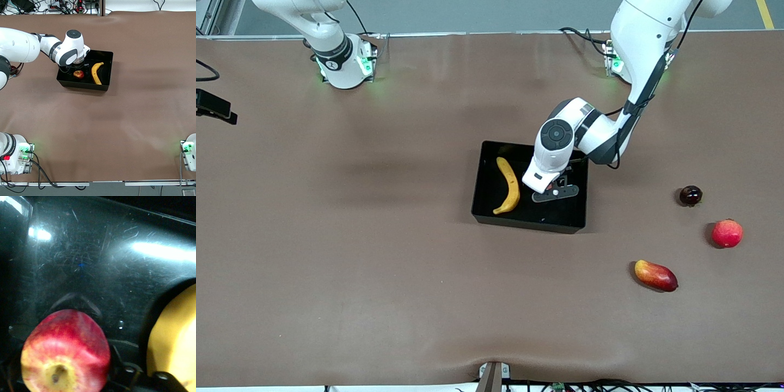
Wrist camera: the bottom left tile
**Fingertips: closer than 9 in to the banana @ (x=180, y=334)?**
yes

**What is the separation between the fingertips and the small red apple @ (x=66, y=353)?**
It measures 51 mm.

